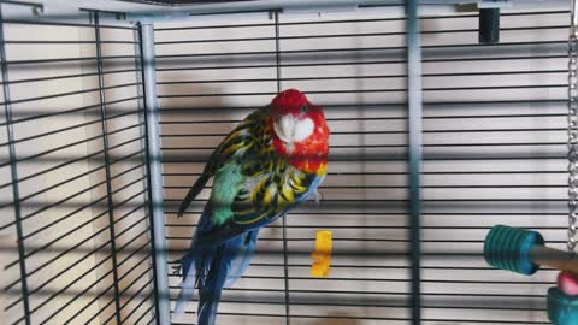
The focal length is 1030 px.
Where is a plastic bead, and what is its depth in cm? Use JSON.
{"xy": [512, 248], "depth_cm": 64.8}
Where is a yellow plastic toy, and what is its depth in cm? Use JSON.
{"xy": [322, 254], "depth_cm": 71.8}
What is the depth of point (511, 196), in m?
0.779
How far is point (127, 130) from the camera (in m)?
0.817
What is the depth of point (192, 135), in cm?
80.8
